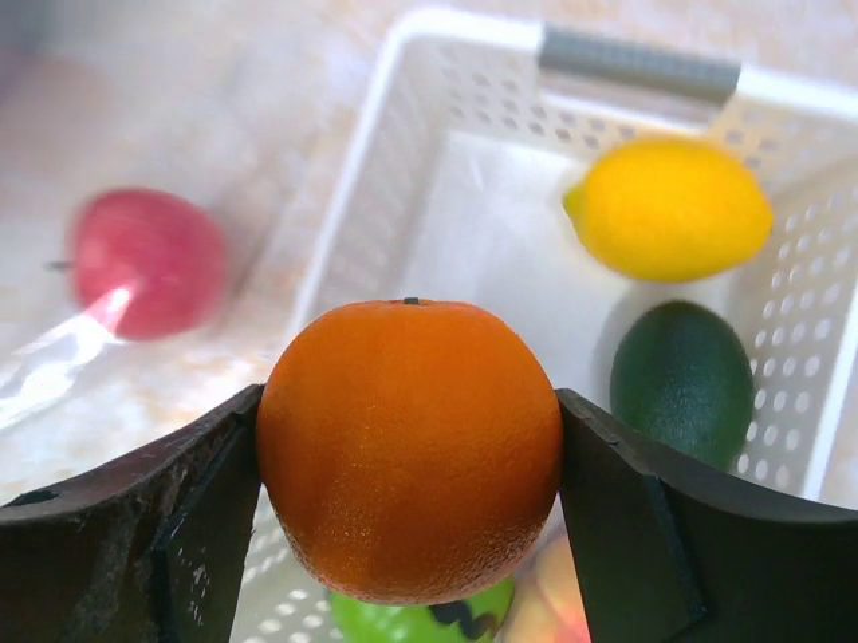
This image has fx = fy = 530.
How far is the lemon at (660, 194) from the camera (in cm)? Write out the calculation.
Real span ≈ 6.8 cm
Edge pixels: (634, 141), (702, 276)
Span in the image = sqrt((702 - 634)^2 + (276 - 141)^2) = 151 px
Depth = focal length * real span / span in the image = 530 * 6.8 / 151 = 23.9 cm
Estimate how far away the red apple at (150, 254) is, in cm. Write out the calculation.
Real span ≈ 7.4 cm
Edge pixels: (150, 190), (150, 338)
Span in the image = 338 - 190 = 148 px
Depth = focal length * real span / span in the image = 530 * 7.4 / 148 = 26.5 cm
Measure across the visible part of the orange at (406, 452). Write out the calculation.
Real span ≈ 6.7 cm
Edge pixels: (259, 452), (561, 452)
Span in the image = 561 - 259 = 302 px
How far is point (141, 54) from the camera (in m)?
0.346
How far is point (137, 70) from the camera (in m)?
0.346
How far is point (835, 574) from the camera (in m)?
0.051
